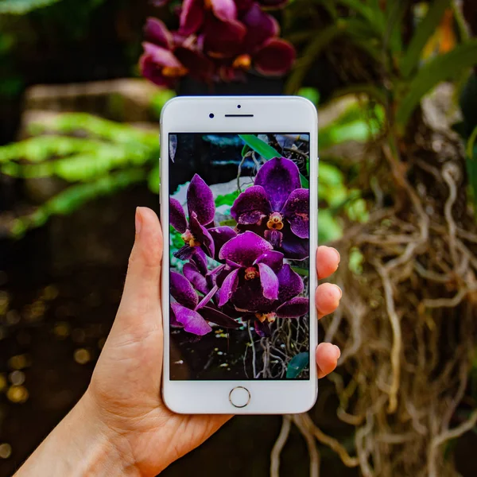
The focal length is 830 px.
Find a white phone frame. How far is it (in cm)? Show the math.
Pixel: (257, 122)
Endpoints: (241, 96), (243, 413)
Size in pixels = sqrt((243 - 241)^2 + (413 - 96)^2) = 317 px
Real size: about 15.9 cm
Distance = focal length * real size / size in pixels = 830 * 15.9 / 317 = 41.6 cm
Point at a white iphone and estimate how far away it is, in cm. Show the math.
Pixel: (239, 254)
Endpoints: (239, 98), (242, 413)
Size in pixels = sqrt((242 - 239)^2 + (413 - 98)^2) = 315 px
Real size: about 15.7 cm
Distance = focal length * real size / size in pixels = 830 * 15.7 / 315 = 41.4 cm
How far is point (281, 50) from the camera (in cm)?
48.6
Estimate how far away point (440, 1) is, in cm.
49.2
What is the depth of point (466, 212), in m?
0.52
